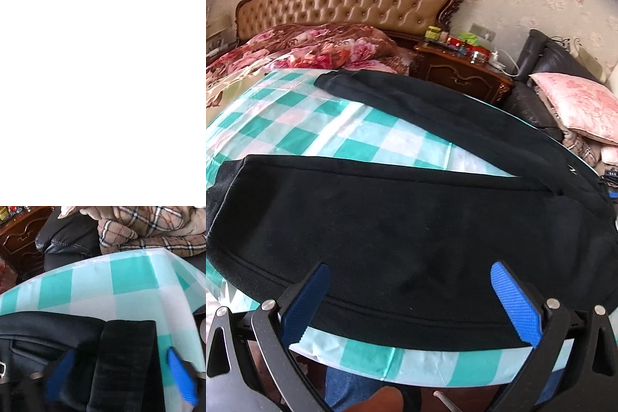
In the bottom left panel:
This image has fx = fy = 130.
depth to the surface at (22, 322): 14.3 centimeters
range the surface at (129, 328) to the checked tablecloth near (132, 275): 7.9 centimeters
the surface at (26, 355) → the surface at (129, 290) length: 14.9 centimeters
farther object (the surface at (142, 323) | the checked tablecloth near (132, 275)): the checked tablecloth near (132, 275)
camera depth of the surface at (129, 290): 14.8 centimeters
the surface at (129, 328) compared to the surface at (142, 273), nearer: the surface at (129, 328)
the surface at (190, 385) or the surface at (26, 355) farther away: the surface at (26, 355)
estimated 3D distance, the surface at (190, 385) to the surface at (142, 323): 6.0 centimeters
